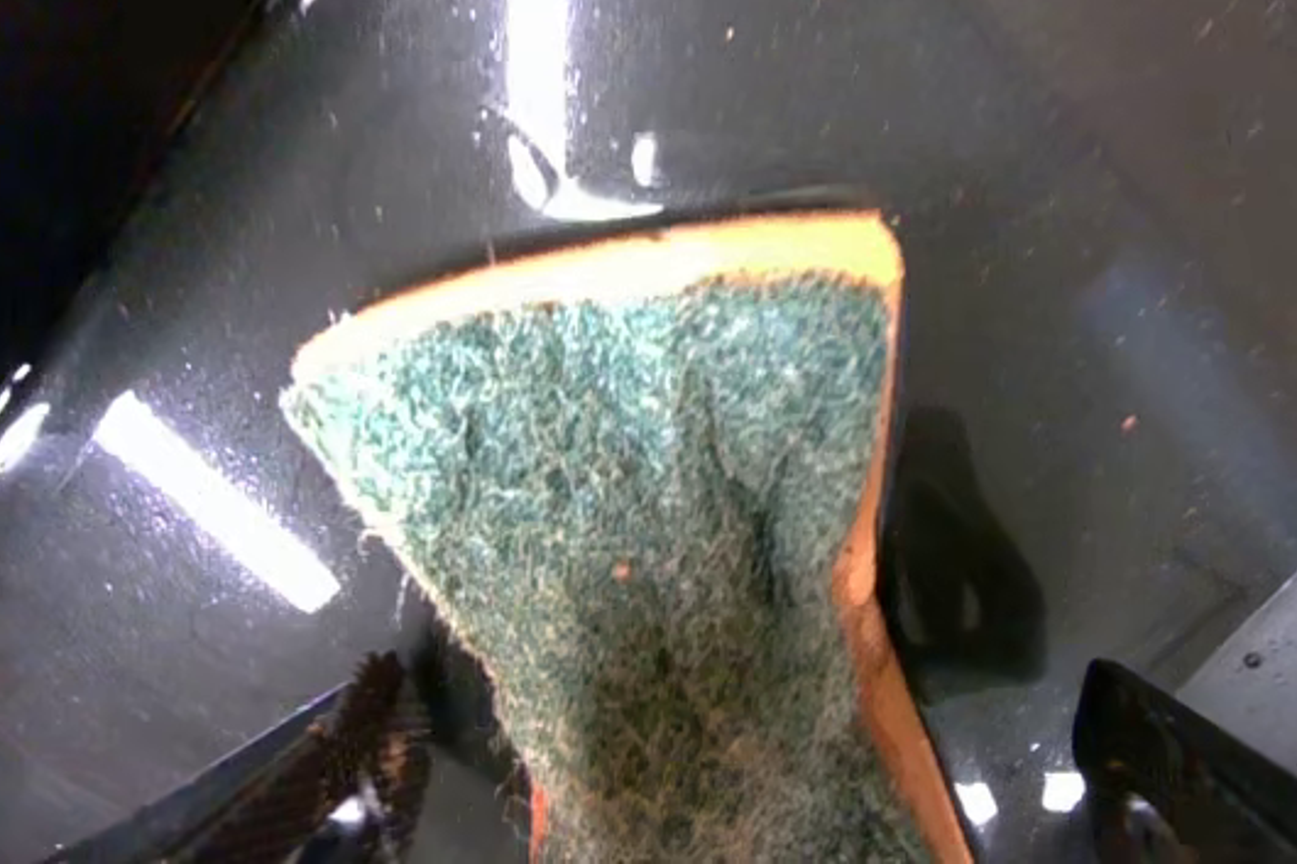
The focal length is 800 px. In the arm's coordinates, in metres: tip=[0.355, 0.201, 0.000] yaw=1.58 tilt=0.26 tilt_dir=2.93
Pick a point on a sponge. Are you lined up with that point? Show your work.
Sponge: pixel (588, 419)
Going straight down, the gripper lands at: (739, 668)
Error right in the image ≈ -0.015 m
Error up in the image ≈ 0.040 m
Image right, in the arm's axes = (cos(yaw), sin(yaw)) = (cos(1.58), sin(1.58)) = (-0.009, 1.000)
Image up, in the arm's axes = (-sin(yaw), cos(yaw)) = (-1.000, -0.009)
Move = error right × image right + error up × image up = -0.015 × (-0.009, 1.000) + 0.040 × (-1.000, -0.009) = (-0.040, -0.015) m
Goal = tip + move = (0.355, 0.201) + (-0.040, -0.015) = (0.315, 0.186) m
Distance to move = √((-0.040)² + (-0.015)²) = 0.043 m
Lined up (within 0.02 m)? 0.043 ≥ 0.02, so no
